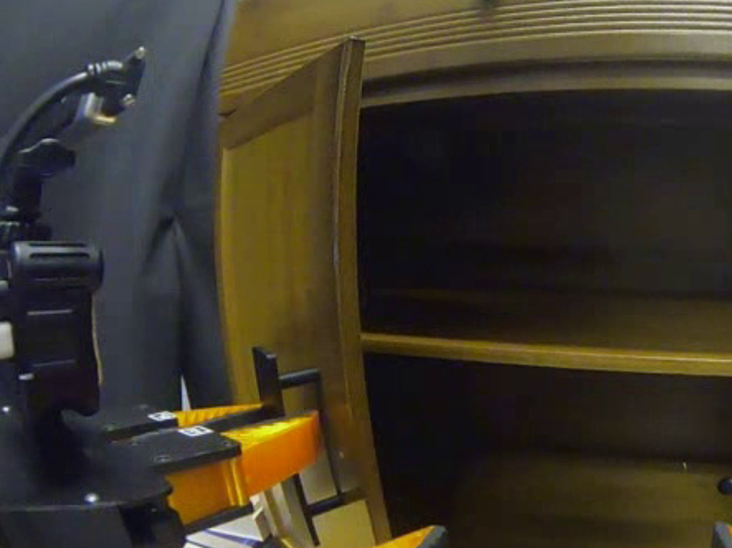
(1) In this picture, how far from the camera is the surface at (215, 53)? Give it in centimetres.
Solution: I'd say 126.9 centimetres.
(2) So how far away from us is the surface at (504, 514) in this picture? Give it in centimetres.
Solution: 59.1 centimetres.
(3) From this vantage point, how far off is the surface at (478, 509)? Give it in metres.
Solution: It's 0.613 metres away.
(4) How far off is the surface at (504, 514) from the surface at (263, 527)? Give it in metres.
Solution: It comes to 0.312 metres.
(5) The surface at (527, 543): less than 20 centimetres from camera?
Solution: No
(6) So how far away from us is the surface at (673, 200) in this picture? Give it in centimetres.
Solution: 61.0 centimetres.
